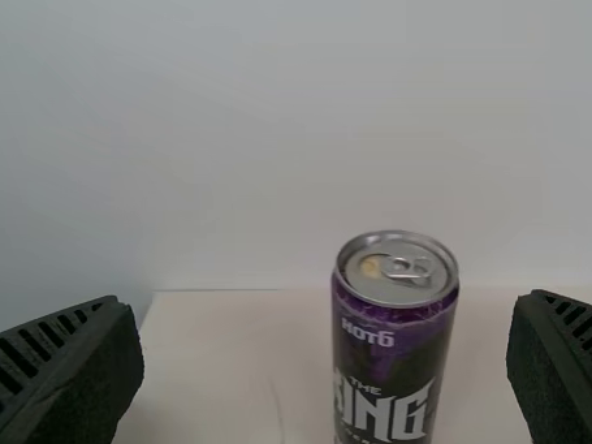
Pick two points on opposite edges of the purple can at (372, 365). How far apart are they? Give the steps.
True size ≈ 5.2 cm
Edge pixels: (333, 365), (444, 365)
Size in pixels = 444 - 333 = 111 px
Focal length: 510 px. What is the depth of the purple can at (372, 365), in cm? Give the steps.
Distance from the camera = focal length * true size / size in pixels = 510 * 5.2 / 111 = 23.9 cm
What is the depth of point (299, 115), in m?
0.348
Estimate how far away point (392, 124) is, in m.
0.355
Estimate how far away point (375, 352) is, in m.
0.215
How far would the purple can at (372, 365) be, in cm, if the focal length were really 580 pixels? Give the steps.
Distance from the camera = focal length * true size / size in pixels = 580 * 5.2 / 111 = 27.2 cm
